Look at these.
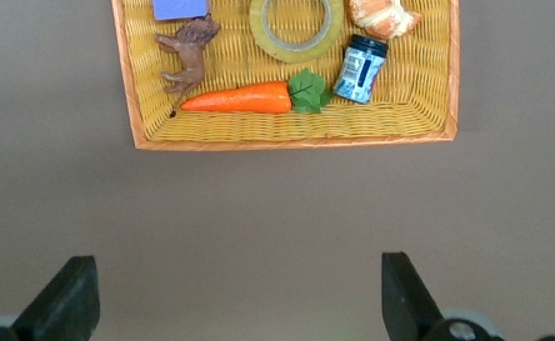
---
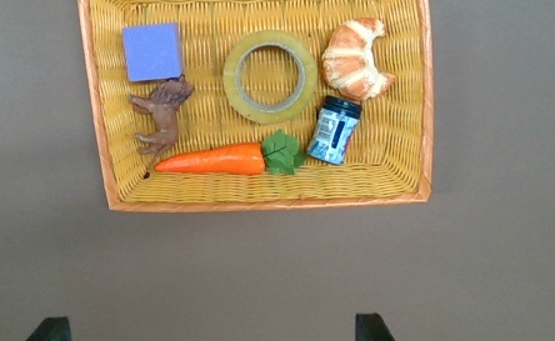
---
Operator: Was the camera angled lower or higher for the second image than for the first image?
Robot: higher
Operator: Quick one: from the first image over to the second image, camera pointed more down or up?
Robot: up
